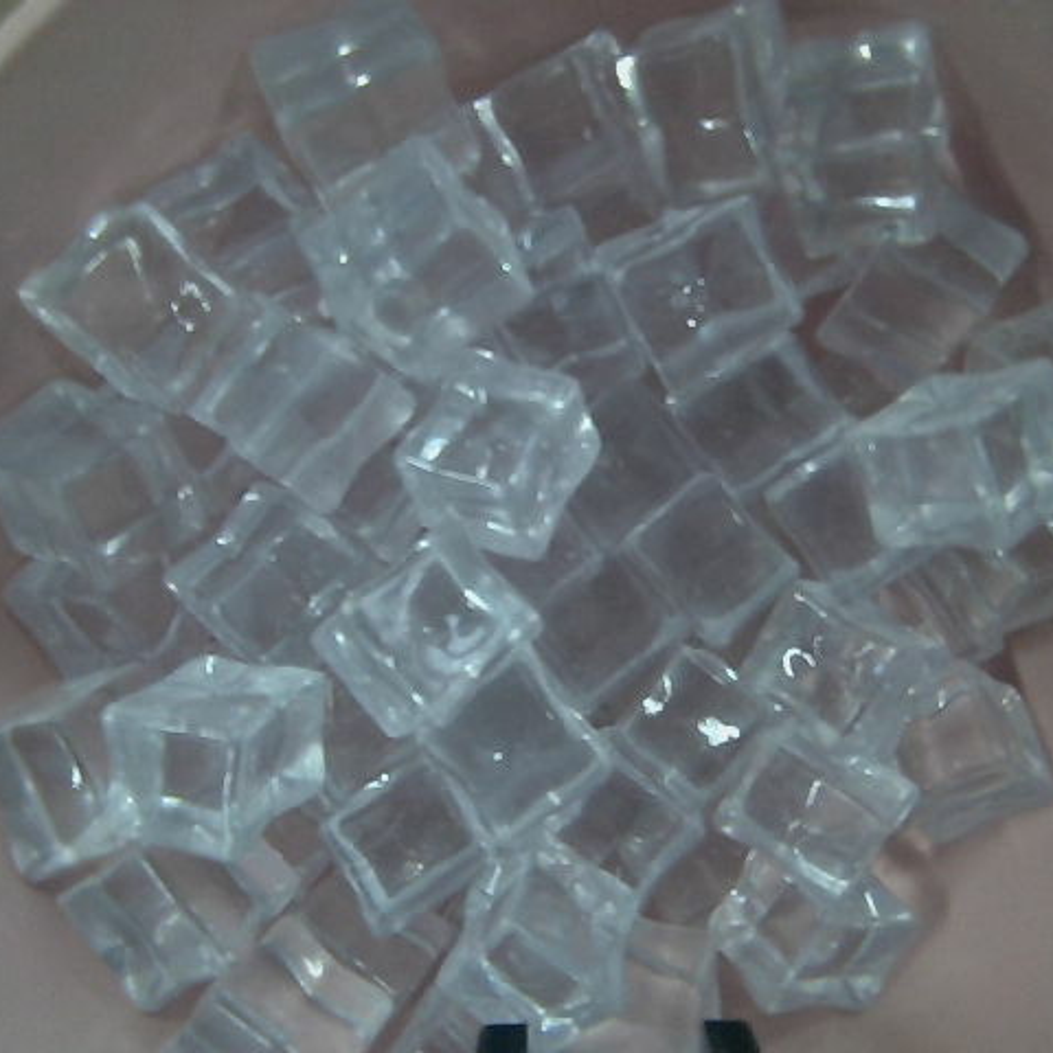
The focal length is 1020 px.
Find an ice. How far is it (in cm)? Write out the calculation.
Position in the image: (218, 744)
Endpoints: (111, 754), (322, 761)
Size in the image = √((322 − 111)² + (761 − 754)²) = 211 px
Actual size ≈ 2.9 cm
Depth = focal length × actual size ÷ size in the image = 1020 × 2.9 ÷ 211 = 14.0 cm
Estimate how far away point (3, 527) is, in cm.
14.9
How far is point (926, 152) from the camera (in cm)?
15.0
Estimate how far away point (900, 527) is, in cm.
15.2
